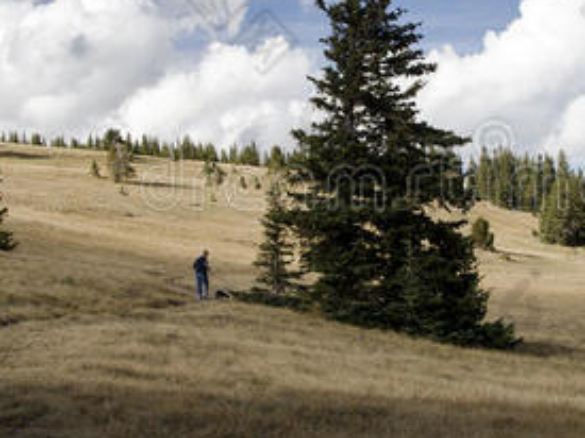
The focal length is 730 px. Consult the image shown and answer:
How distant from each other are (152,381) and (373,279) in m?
15.5

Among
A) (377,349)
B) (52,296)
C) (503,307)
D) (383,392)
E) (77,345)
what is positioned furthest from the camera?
(503,307)

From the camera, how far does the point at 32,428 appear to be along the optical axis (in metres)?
12.6

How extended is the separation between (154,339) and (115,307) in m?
8.93

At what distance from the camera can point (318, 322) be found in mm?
31032

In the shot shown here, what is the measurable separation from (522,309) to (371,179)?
82.1 ft

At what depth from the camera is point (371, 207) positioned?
29.1 meters

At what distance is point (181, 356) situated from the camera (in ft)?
68.1

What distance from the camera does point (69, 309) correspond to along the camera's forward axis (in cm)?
3021

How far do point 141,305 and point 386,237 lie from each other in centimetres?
1134

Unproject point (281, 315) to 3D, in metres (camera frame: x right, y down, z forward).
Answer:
(-0.33, 4.11, 31.79)

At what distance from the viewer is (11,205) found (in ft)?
275

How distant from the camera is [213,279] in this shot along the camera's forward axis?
49396 mm

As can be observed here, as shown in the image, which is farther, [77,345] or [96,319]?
[96,319]

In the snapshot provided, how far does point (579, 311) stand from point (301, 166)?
29.4m

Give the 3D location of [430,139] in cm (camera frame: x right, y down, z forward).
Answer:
(563, -321, 2880)

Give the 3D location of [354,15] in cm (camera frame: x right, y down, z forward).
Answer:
(267, -867, 3041)

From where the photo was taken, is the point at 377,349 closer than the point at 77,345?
No

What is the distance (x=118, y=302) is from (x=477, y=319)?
50.4ft

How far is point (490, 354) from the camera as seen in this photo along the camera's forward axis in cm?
2773

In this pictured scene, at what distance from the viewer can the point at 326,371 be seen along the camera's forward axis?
20130 mm

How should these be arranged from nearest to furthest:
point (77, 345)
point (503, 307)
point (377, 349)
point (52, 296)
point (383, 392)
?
point (383, 392) → point (77, 345) → point (377, 349) → point (52, 296) → point (503, 307)

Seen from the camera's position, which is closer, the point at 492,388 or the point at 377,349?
the point at 492,388
